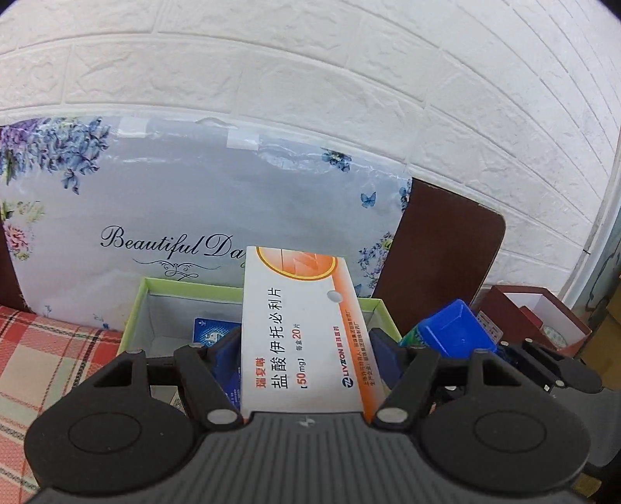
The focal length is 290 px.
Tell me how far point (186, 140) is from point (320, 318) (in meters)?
0.197

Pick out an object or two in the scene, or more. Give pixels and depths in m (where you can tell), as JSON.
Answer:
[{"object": "open green box", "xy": [186, 289], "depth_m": 0.285}, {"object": "blue jar", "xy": [454, 337], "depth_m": 0.171}, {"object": "brown box", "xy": [540, 322]}, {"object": "small blue packet", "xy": [212, 333]}, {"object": "red checked tablecloth", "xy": [43, 349]}]

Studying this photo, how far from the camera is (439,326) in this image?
174 mm

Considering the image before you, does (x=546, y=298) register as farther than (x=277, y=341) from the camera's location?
Yes

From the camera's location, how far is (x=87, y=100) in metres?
0.192

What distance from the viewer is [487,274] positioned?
1.330 feet

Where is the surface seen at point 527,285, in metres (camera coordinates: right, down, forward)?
(0.495, 0.052, 0.506)

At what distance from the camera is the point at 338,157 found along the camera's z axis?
26.9 centimetres

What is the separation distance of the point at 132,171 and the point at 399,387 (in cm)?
26.9

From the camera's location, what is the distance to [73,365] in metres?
0.232

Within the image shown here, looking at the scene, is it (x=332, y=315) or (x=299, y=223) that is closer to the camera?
(x=332, y=315)

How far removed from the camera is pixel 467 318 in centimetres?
18.4

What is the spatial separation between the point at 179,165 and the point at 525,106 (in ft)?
1.545

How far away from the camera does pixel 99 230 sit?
0.241m

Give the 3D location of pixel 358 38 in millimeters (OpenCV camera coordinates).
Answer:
(53, -226, 224)

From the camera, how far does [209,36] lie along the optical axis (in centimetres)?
19.6

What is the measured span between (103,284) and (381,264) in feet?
1.099

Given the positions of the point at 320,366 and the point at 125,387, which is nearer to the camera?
the point at 125,387
